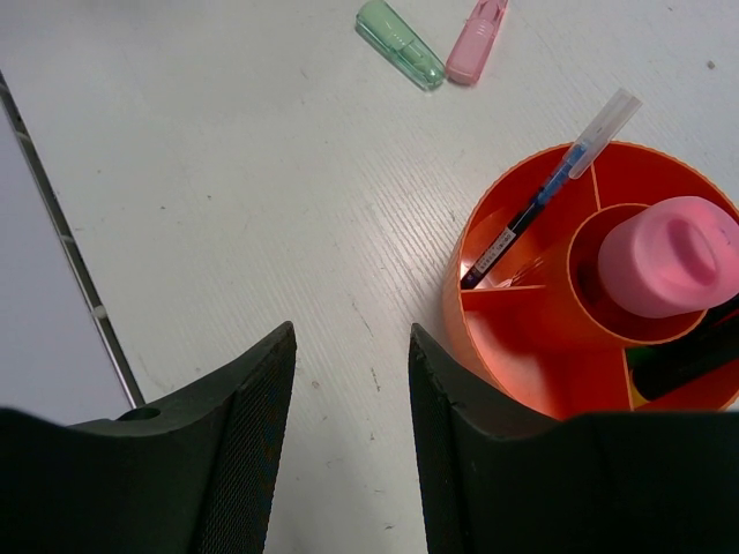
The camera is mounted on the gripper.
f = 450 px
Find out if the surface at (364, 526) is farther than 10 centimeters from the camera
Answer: Yep
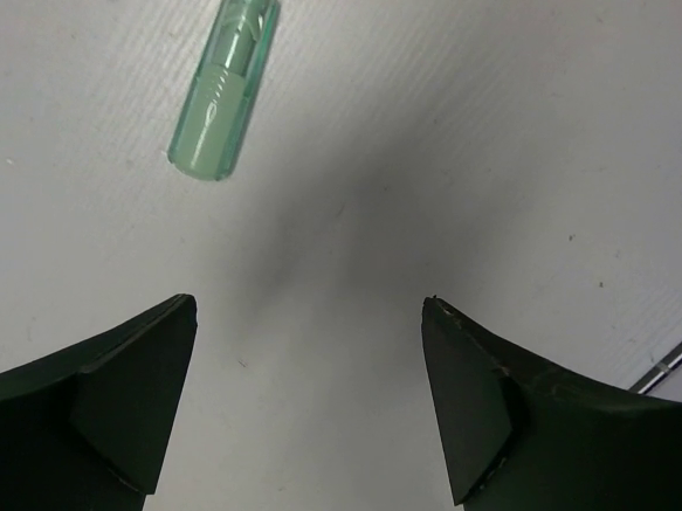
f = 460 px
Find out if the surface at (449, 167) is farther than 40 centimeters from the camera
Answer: Nope
